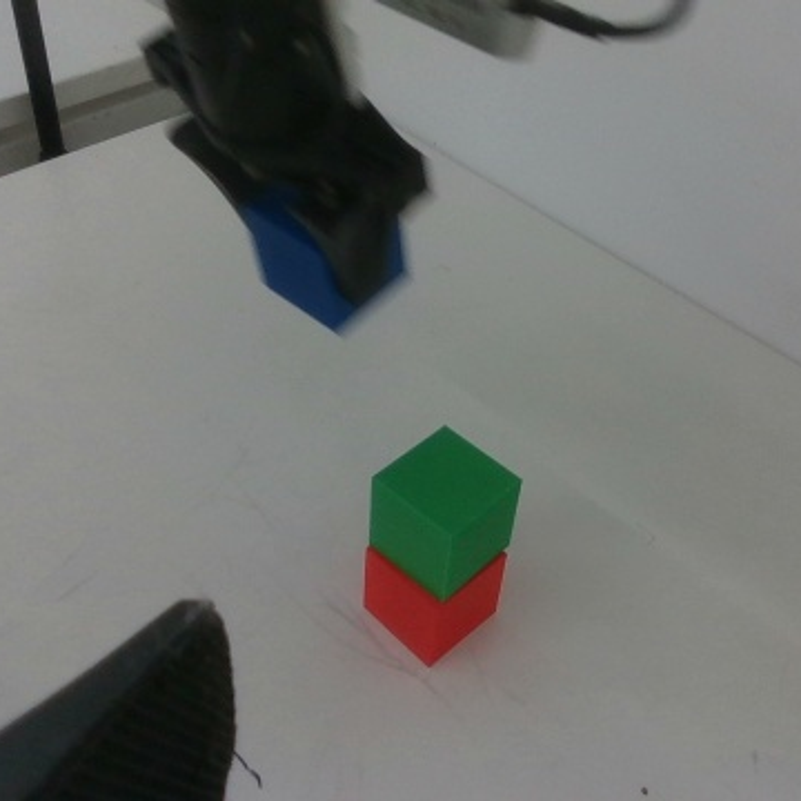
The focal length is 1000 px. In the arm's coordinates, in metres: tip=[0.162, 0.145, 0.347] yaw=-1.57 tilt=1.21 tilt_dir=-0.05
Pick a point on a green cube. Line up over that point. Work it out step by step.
Green cube: pixel (446, 490)
Where the gripper would land: below the image
Error right in the image ≈ 0.005 m
Error up in the image ≈ 0.249 m
Image right, in the arm's axes = (cos(yaw), sin(yaw)) = (cos(-1.57), sin(-1.57)) = (0.001, -1.000)
Image up, in the arm's axes = (-sin(yaw), cos(yaw)) = (1.000, 0.001)
Move = error right · image right + error up · image up = 0.005 · (0.001, -1.000) + 0.249 · (1.000, 0.001) = (0.249, -0.005) m
Target = tip + move = (0.162, 0.145) + (0.249, -0.005) = (0.411, 0.140) m
Distance to move = √(0.249² + (-0.005)²) = 0.249 m
Already lined up (within 0.02 m)? 0.249 ≥ 0.02, so no
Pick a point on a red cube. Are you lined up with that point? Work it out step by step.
Red cube: pixel (430, 624)
Where the gripper would land: below the image
Error right in the image ≈ 0.006 m
Error up in the image ≈ 0.231 m
Image right, in the arm's axes = (cos(yaw), sin(yaw)) = (cos(-1.57), sin(-1.57)) = (0.001, -1.000)
Image up, in the arm's axes = (-sin(yaw), cos(yaw)) = (1.000, 0.001)
Move = error right · image right + error up · image up = 0.006 · (0.001, -1.000) + 0.231 · (1.000, 0.001) = (0.231, -0.006) m
Target = tip + move = (0.162, 0.145) + (0.231, -0.006) = (0.393, 0.139) m
Distance to move = √(0.231² + (-0.006)²) = 0.231 m
Lined up (within 0.02 m)? 0.231 ≥ 0.02, so no
